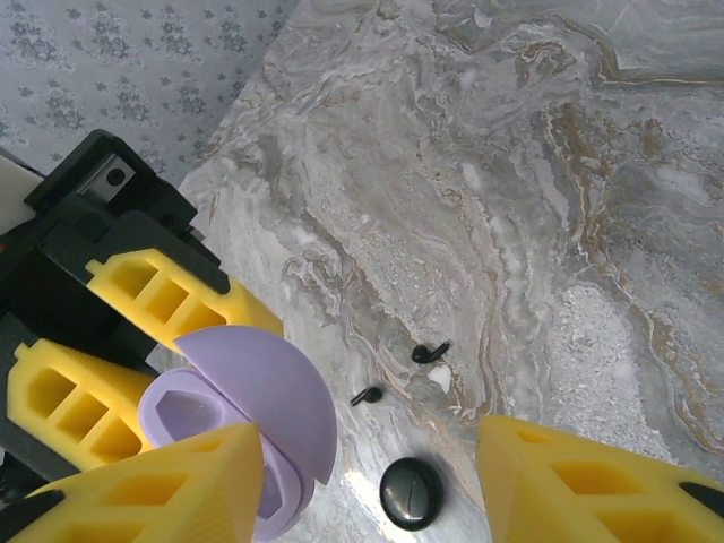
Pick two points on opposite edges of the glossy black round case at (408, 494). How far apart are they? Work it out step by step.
Actual span ≈ 4.7 cm
Edges: (379, 494), (442, 494)
Span in pixels = 442 - 379 = 63 px
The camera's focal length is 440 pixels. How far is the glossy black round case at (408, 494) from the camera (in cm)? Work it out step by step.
Depth = focal length × actual span / span in pixels = 440 × 4.7 / 63 = 32.8 cm
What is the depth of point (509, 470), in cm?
7.4
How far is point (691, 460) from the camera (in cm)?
25.3
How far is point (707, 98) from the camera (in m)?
0.309
